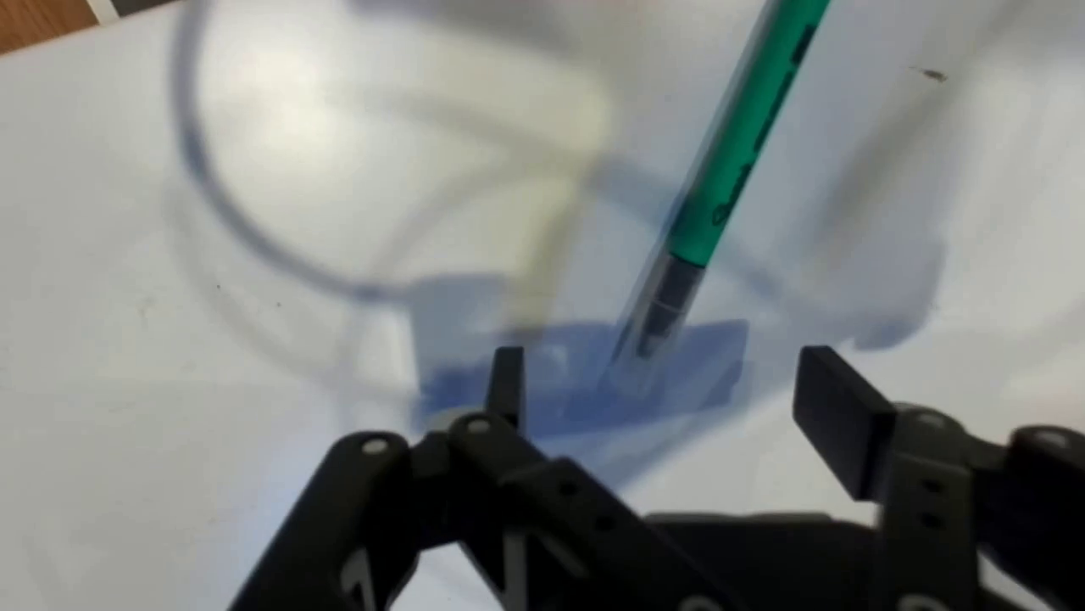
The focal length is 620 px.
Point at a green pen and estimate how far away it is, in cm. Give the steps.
Position in the image: (661, 308)
Edges: (698, 170), (742, 190)
Size in the image = √((742 − 698)² + (190 − 170)²) = 48 px
Real size ≈ 1.2 cm
Depth = focal length × real size / size in the image = 620 × 1.2 / 48 = 15.5 cm
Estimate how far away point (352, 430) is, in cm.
17.5
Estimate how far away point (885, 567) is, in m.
0.076
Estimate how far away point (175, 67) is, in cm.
13.4
